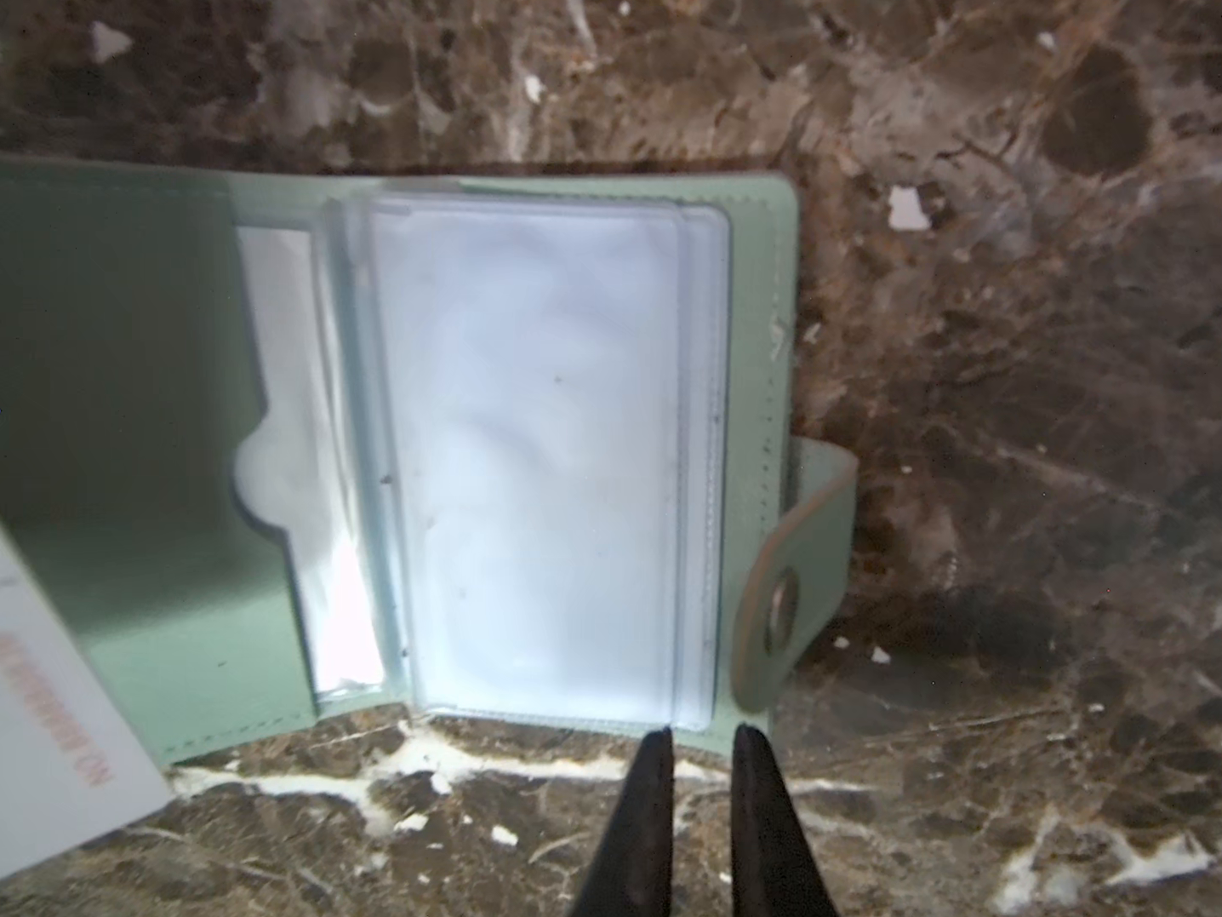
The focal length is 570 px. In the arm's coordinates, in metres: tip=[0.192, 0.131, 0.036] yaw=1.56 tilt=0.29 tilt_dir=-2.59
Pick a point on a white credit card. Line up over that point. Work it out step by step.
White credit card: at (19, 767)
Spot straight below the gripper: (707, 681)
Gap right in the picture ≈ -0.090 m
Gap up in the picture ≈ 0.010 m (as if seen from straight overhead; perspective puts the point's pixel below the landing spot)
Picture right, in the arm's axes = (cos(yaw), sin(yaw)) = (cos(1.56), sin(1.56)) = (0.011, 1.000)
Picture up, in the arm's axes = (-sin(yaw), cos(yaw)) = (-1.000, 0.011)
Move = gap right * picture right + gap up * picture up = -0.090 * (0.011, 1.000) + 0.010 * (-1.000, 0.011) = (-0.011, -0.090) m
Target = tip + move = (0.192, 0.131) + (-0.011, -0.090) = (0.181, 0.041) m
Length of the move = sqrt((-0.011)^2 + (-0.090)^2) = 0.091 m
Lined up before moving (within 0.02 m)? 0.091 >= 0.02, so no
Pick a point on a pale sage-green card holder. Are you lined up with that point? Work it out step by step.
Pale sage-green card holder: at (372, 441)
Spot straight below the gripper: (707, 681)
Gap right in the picture ≈ -0.063 m
Gap up in the picture ≈ 0.044 m
Picture right, in the arm's axes = (cos(yaw), sin(yaw)) = (cos(1.56), sin(1.56)) = (0.011, 1.000)
Picture up, in the arm's axes = (-sin(yaw), cos(yaw)) = (-1.000, 0.011)
Move = gap right * picture right + gap up * picture up = -0.063 * (0.011, 1.000) + 0.044 * (-1.000, 0.011) = (-0.045, -0.063) m
Target = tip + move = (0.192, 0.131) + (-0.045, -0.063) = (0.147, 0.068) m
Length of the move = sqrt((-0.045)^2 + (-0.063)^2) = 0.077 m
Lined up (within 0.02 m)? 0.077 >= 0.02, so no
